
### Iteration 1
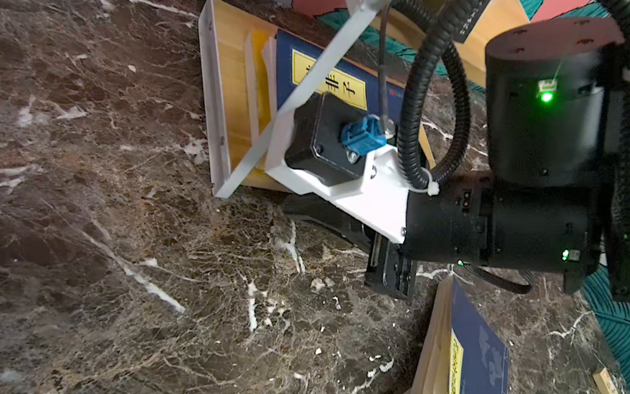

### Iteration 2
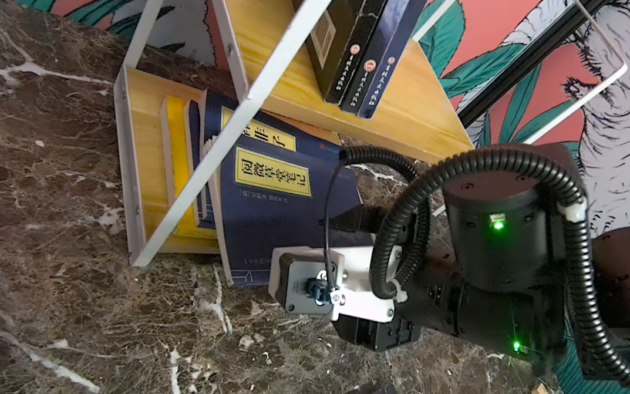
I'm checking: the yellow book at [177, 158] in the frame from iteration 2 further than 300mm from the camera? Yes.
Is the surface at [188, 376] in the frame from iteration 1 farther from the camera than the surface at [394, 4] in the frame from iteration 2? Yes.
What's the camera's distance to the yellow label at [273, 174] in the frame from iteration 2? 412mm.
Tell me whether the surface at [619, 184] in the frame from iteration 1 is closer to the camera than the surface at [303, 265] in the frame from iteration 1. Yes.
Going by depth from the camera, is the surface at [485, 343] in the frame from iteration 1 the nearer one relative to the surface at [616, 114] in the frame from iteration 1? No.
